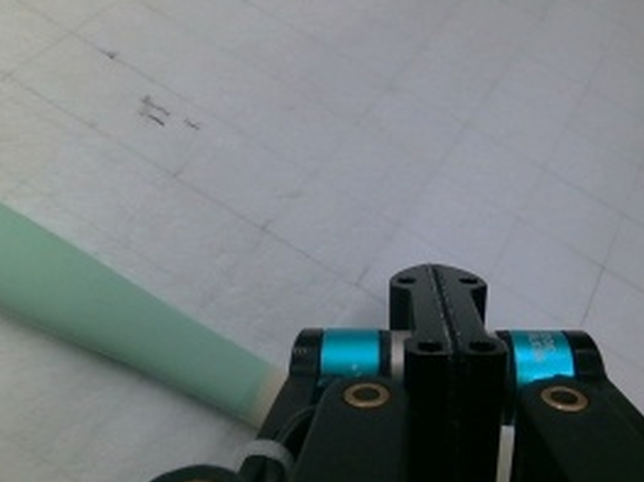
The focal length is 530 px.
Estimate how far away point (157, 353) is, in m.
0.099
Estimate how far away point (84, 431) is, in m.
0.093
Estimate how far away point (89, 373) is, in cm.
9.8
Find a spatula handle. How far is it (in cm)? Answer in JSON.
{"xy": [47, 287], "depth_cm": 10.1}
